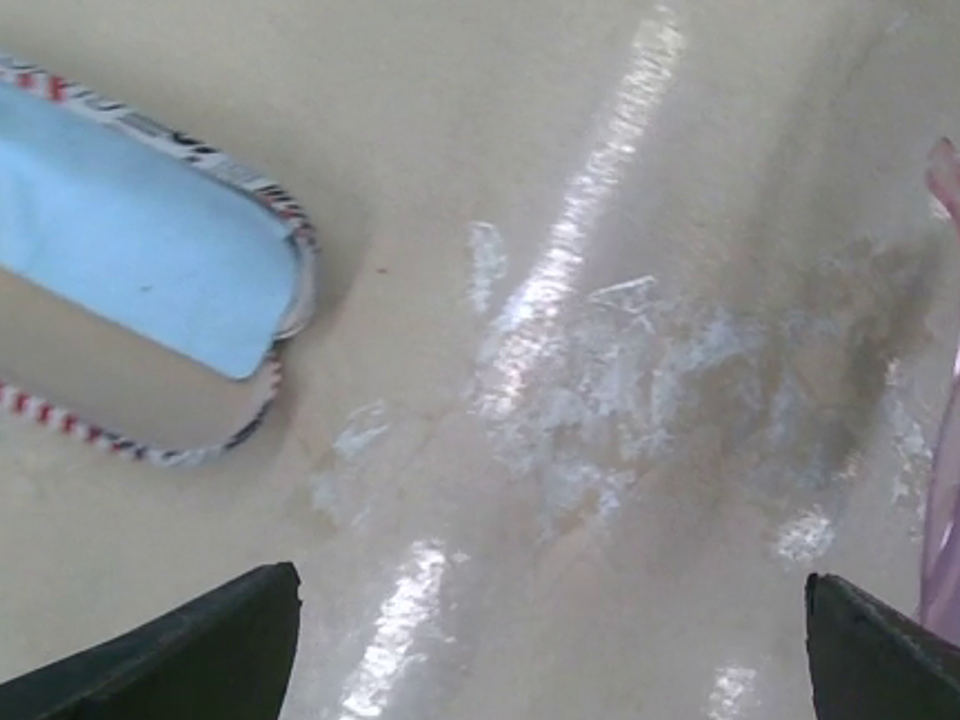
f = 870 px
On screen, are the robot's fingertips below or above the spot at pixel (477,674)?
In the frame, the robot's fingertips are above the spot at pixel (477,674).

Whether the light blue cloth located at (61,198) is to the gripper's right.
No.

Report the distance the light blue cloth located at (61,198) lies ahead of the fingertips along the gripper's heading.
17.9 cm along the approach axis.

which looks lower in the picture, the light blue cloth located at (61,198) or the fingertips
The fingertips are lower in the picture.

